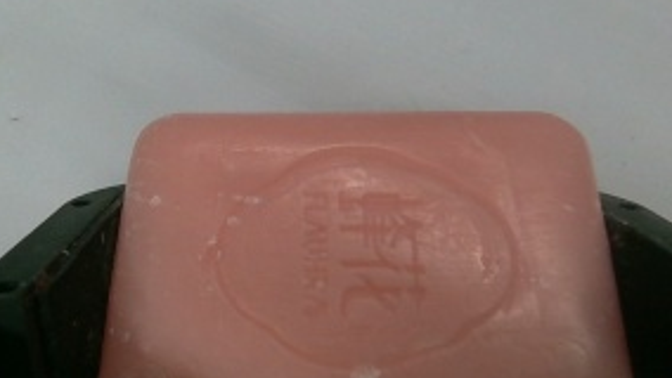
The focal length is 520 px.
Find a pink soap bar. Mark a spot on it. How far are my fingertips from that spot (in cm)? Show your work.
Where the fingertips would meet: at (342, 225), depth ≈ 11.2 cm
Pink soap bar: at (363, 291), depth ≈ 7.3 cm
Ahead = object depth - fingertip depth = 7.3 - 11.2 = -3.9 cm
Right of the fingertips ≈ 0.0 cm
Down from the fingertips ≈ 0.7 cm
Distance = sqrt(ahead^2 + right^2 + down^2) = sqrt((-3.9)^2 + 0.0^2 + 0.7^2) = 4.0 cm
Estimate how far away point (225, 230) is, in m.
0.077
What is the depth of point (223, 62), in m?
0.125
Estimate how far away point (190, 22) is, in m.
0.130
